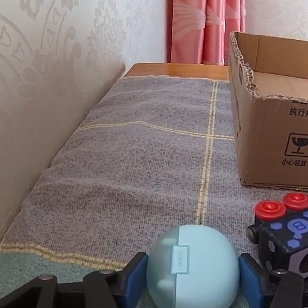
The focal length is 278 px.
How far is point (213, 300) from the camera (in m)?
0.123
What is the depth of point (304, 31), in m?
1.148
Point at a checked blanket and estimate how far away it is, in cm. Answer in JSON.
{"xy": [137, 166], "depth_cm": 22.0}
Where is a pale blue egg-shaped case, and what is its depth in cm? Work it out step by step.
Location: (193, 273)
Opposite edges: (147, 273), (239, 273)
Size in pixels = 239 − 147 = 92 px
Physical size ≈ 4.6 cm
Depth = focal length × physical size / size in pixels = 278 × 4.6 / 92 = 13.9 cm
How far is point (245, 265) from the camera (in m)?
0.127
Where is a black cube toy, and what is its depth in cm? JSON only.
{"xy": [295, 240], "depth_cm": 13.5}
